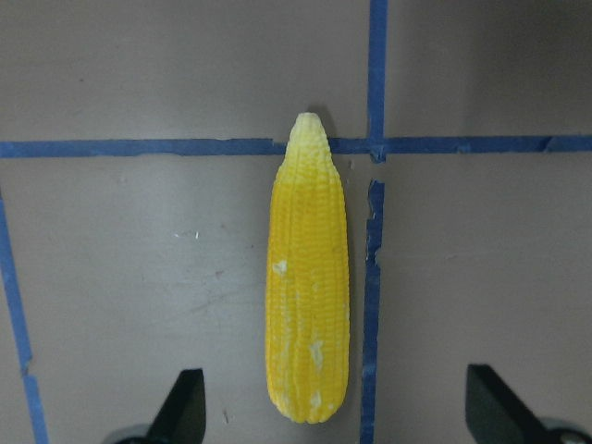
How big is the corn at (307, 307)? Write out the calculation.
Real span ≈ 17.8 cm
Edge pixels: (307, 113), (307, 422)
Apparent span = 422 - 113 = 309 px
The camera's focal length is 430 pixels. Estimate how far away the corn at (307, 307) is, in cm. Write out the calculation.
Distance from the camera = focal length * real span / apparent span = 430 * 17.8 / 309 = 24.8 cm
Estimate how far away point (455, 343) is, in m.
0.29
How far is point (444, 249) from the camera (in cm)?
27.5
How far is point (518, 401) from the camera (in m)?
0.12
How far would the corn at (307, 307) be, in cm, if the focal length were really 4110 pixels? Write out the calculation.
Distance from the camera = focal length * real span / apparent span = 4110 * 17.8 / 309 = 236.8 cm
